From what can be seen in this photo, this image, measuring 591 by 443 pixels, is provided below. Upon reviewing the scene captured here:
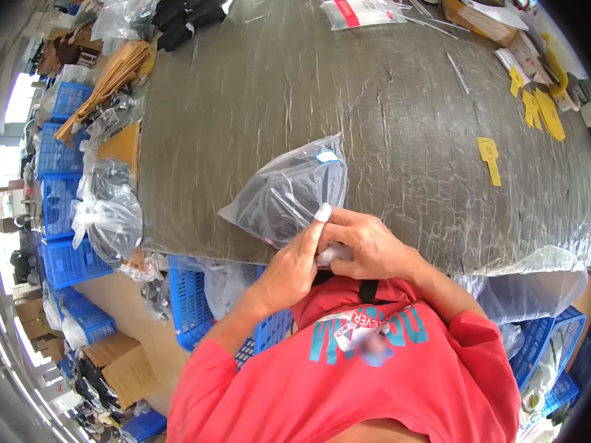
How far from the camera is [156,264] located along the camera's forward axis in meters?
0.87

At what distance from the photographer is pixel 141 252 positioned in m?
0.56

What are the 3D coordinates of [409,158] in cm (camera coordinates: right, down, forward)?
(20.2, -11.1, 35.3)

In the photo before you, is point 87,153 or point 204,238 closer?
point 204,238

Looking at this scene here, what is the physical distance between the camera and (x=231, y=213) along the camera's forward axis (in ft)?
1.31

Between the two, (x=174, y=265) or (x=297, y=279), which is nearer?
(x=297, y=279)

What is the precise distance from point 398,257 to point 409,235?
0.13m

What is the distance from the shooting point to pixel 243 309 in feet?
0.94

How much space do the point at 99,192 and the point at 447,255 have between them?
2.769 feet

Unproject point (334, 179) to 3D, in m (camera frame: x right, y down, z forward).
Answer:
(0.060, -0.063, 0.339)

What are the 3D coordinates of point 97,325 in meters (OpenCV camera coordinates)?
(-2.353, 1.235, 1.726)

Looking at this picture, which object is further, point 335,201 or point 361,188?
point 361,188

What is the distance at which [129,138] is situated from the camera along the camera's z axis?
55.1cm

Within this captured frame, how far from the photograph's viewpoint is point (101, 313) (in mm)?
1962

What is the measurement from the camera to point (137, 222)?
49.6 cm

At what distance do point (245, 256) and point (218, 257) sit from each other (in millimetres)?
69

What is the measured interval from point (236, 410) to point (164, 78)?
0.77 metres

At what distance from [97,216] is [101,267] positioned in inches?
72.99

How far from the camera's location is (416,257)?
260mm

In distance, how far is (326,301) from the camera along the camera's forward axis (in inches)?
15.72

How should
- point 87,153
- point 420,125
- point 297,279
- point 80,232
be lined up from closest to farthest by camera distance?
point 297,279 → point 420,125 → point 80,232 → point 87,153

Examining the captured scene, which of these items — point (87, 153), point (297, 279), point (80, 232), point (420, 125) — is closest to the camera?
point (297, 279)

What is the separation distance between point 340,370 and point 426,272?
0.535 feet
